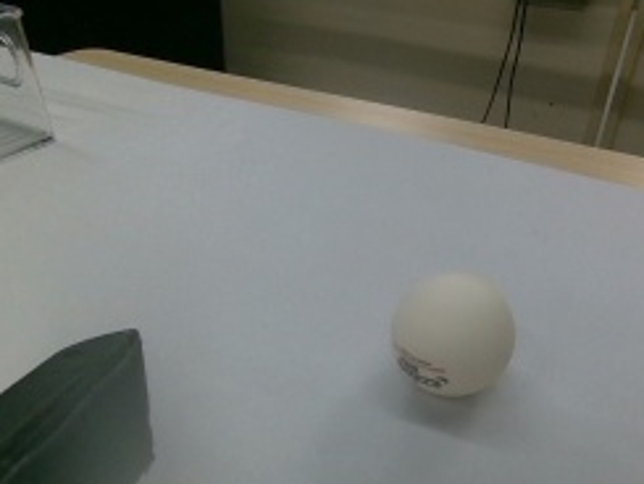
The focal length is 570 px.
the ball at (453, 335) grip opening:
1.5 inches
